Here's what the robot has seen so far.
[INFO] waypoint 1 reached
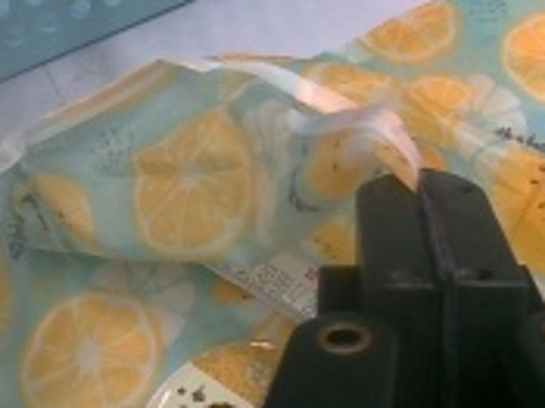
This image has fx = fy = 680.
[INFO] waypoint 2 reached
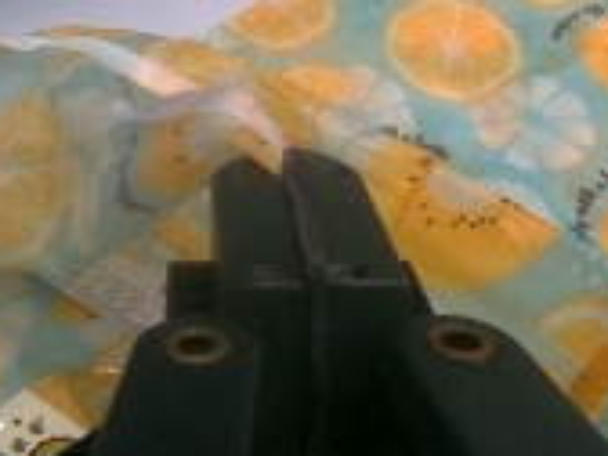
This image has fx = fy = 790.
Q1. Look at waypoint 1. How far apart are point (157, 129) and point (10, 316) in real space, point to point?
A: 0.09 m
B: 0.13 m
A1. A

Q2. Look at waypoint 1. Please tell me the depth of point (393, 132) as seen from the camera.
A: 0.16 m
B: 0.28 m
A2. A

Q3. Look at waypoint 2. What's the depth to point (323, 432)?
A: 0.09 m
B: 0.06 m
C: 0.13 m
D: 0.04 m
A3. A

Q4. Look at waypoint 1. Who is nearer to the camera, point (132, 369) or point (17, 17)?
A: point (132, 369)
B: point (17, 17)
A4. A

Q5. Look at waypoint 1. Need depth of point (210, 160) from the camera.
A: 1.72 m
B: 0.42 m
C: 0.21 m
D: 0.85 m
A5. C

